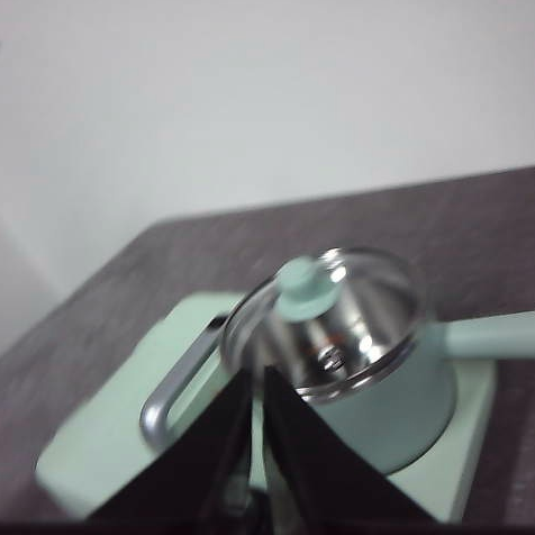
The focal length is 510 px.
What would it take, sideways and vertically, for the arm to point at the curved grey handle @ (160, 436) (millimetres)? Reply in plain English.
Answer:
Needs 74 mm to the left and 196 mm down to point at the curved grey handle @ (160, 436).
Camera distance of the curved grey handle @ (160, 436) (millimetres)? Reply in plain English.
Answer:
It's about 394 mm away.
